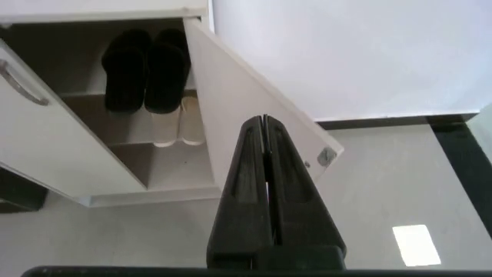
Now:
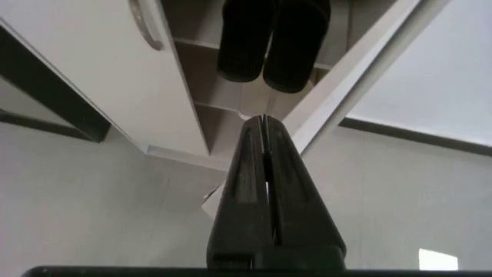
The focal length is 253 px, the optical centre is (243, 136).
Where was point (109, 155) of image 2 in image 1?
[51, 219]
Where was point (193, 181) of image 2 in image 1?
[141, 220]
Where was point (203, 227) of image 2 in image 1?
[159, 261]
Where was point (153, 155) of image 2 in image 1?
[97, 207]
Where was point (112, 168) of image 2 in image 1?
[57, 232]
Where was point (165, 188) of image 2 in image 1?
[115, 234]
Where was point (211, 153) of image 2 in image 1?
[148, 187]
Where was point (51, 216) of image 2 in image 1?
out of view
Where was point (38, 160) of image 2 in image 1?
out of view
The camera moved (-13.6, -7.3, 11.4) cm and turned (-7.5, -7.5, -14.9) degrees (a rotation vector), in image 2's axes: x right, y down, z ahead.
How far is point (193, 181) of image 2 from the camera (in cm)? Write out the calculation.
Match in image 1: (141, 220)
Lens distortion: small
With the camera's turn undone = (141, 220) rotated by (7.5, 7.5, 14.9) degrees = (167, 159)
Parallax in x = 167 - 193 = -26 px
Pixels from centre = 167 - 243 = -76 px
Depth = (focal length * move right - pixels from centre * move ahead) / parallax = (253 * (-13.6) - (-76) * 11.4) / (-26) = (-3440.8 - (-866.4)) / (-26) = -2574.4 / (-26) = 99.0 cm
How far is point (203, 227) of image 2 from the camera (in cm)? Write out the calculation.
Match in image 1: (159, 261)
Lens distortion: small
With the camera's turn undone = (159, 261) rotated by (7.5, 7.5, 14.9) degrees = (175, 199)
Parallax in x = 175 - 203 = -28 px
Pixels from centre = 175 - 243 = -68 px
Depth = (focal length * move right - pixels from centre * move ahead) / parallax = (253 * (-13.6) - (-68) * 11.4) / (-28) = (-3440.8 - (-775.2)) / (-28) = -2665.6 / (-28) = 95.2 cm
